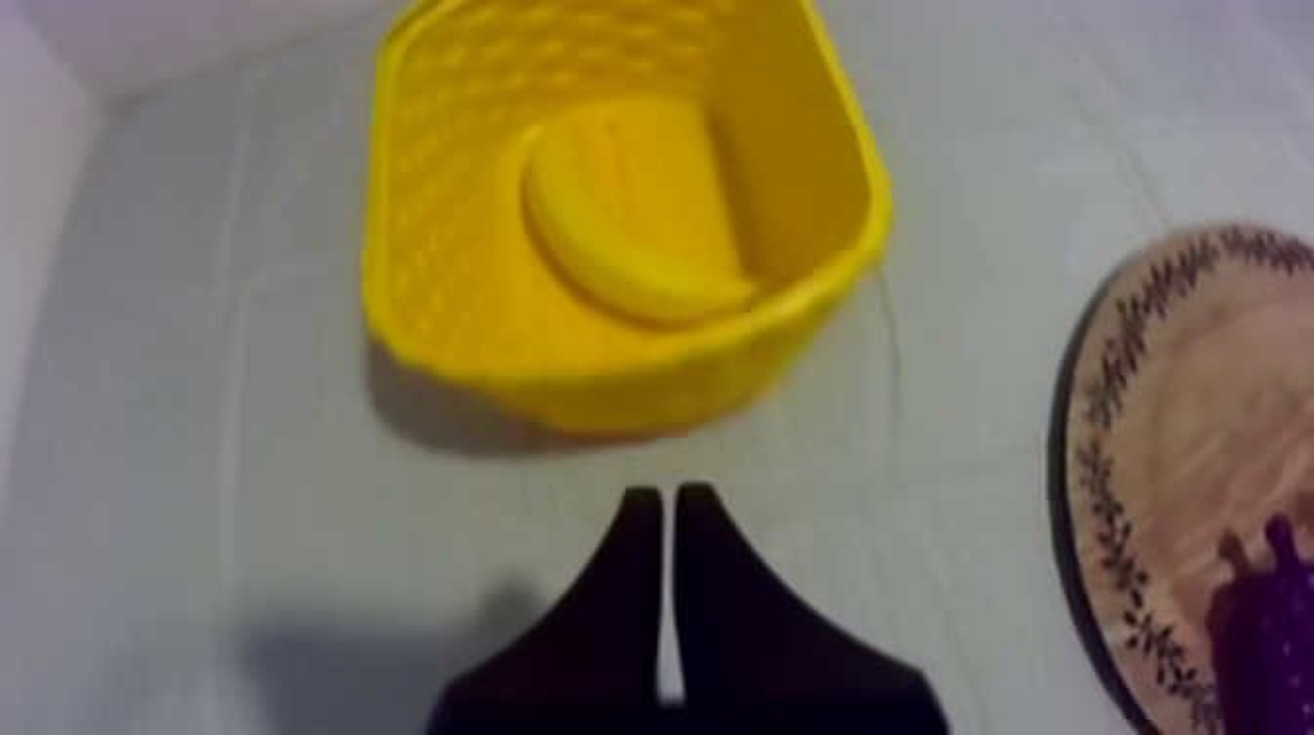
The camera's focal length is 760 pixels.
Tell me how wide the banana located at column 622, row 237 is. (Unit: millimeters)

99

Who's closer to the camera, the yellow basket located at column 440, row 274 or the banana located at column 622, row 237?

yellow basket

